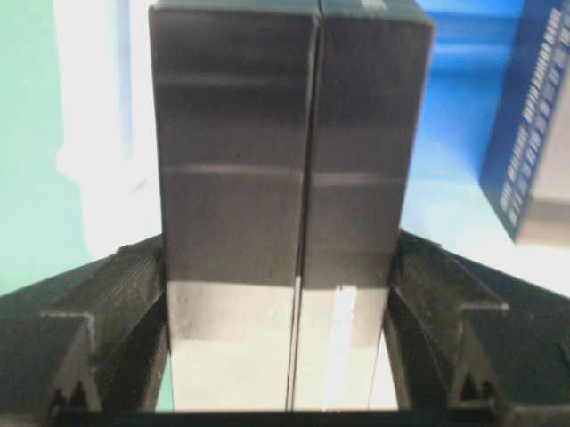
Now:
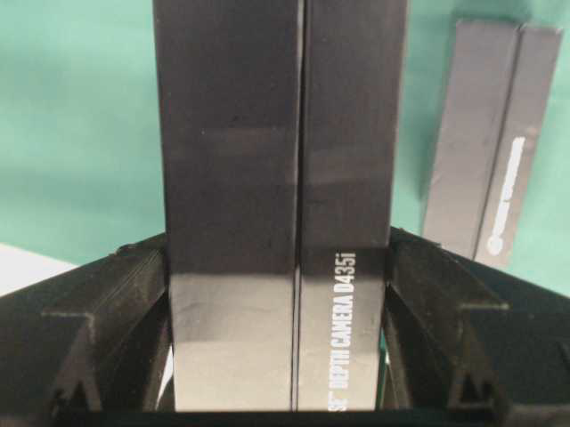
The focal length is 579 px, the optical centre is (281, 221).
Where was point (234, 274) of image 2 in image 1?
moved
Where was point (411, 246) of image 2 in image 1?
on the gripper
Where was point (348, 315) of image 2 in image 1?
moved
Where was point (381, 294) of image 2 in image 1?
moved
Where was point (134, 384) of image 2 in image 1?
on the gripper
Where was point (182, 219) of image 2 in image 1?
moved
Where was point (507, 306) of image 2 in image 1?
on the gripper
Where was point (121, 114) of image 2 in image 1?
hidden
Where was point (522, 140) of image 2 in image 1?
hidden
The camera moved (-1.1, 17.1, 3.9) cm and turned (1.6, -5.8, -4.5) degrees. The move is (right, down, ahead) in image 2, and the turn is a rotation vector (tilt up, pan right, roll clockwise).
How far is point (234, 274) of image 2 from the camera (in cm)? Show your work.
In image 1: it moved, so can't triangulate
Depth ≈ 13.1 cm
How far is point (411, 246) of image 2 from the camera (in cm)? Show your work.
In image 1: it moves with the camera, so can't triangulate
Depth ≈ 12.8 cm
